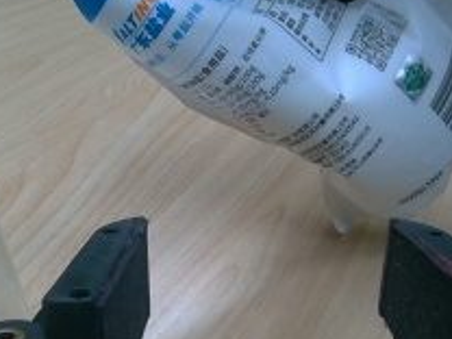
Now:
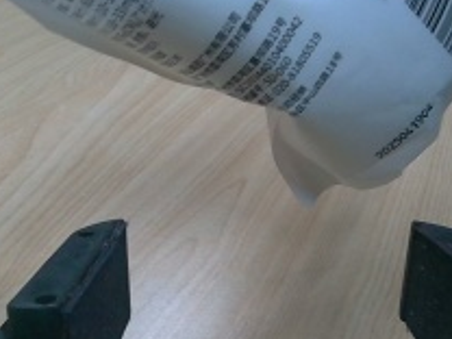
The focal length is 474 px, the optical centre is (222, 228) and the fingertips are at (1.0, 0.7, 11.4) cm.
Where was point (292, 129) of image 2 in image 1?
[342, 183]
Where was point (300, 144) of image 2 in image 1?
[347, 193]
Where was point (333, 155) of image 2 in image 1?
[369, 201]
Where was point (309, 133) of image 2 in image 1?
[355, 188]
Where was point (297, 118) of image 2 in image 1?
[348, 178]
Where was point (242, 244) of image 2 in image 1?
[282, 273]
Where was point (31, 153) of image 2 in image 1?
[74, 168]
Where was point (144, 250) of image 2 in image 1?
[189, 275]
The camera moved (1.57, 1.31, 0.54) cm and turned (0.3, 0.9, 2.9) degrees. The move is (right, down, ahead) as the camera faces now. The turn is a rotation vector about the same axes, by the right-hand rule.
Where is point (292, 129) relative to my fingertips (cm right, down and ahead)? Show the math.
Match in image 1: (342, 183)
Lens distortion: small
With the camera's turn undone = (342, 183) rotated by (-0.3, -0.9, -2.9) degrees = (332, 180)
Shift in y = 180 - 129 = 51 px
Pixels from centre = 180 - 228 = -48 px
Depth = (focal length * move down - pixels from centre * move ahead) / shift = (474 * 1.31 - (-48) * 0.54) / 51 = (620.94 - (-25.92)) / 51 = 646.86 / 51 = 12.7 cm
Right of the camera = (x - centre x) * depth / focal length = (292 - 222) * 12.7 / 474 = 1.9 cm
Down from the camera = (y - centre y) * depth / focal length = (129 - 228) * 12.7 / 474 = -2.7 cm
From the fingertips = (right, down, depth) - fingertips = (1.9, -2.7, 12.7) - (1.0, 0.7, 11.4) = (0.9, -3.4, 1.3) cm
If I closed now, would that point be between the fingertips? no
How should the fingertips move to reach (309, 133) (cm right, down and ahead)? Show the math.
Match in image 1: (355, 188)
Lens distortion: small
With the camera's turn undone = (355, 188) rotated by (-0.3, -0.9, -2.9) degrees = (345, 184)
Shift in y = 184 - 133 = 51 px
Pixels from centre = 184 - 228 = -44 px
Depth = (focal length * move down - pixels from centre * move ahead) / shift = (474 * 1.31 - (-44) * 0.54) / 51 = (620.94 - (-23.76)) / 51 = 644.7 / 51 = 12.6 cm
Right of the camera = (x - centre x) * depth / focal length = (309 - 222) * 12.6 / 474 = 2.3 cm
Down from the camera = (y - centre y) * depth / focal length = (133 - 228) * 12.6 / 474 = -2.5 cm
From the fingertips = (right, down, depth) - fingertips = (2.3, -2.5, 12.6) - (1.0, 0.7, 11.4) = (1.3, -3.2, 1.2) cm
If I closed now, would that point be between the fingertips? no
